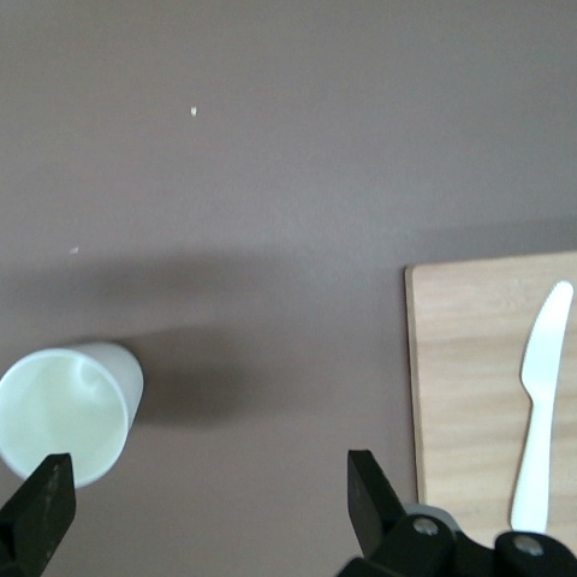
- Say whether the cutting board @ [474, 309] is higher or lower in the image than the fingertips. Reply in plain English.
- In the image, the cutting board @ [474, 309] appears higher than the fingertips.
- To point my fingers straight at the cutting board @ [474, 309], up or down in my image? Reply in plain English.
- Up.
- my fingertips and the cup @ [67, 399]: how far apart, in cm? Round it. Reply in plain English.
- About 19 cm straight-line.
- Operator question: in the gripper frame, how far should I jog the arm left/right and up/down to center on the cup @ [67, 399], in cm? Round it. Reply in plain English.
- Go 11 cm to the left and 3 cm down.
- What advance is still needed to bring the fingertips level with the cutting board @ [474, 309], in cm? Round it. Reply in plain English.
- Roughly 14 cm ahead of the tips.
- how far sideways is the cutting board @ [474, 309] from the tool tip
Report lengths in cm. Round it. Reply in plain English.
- Just about 17 cm to the right.
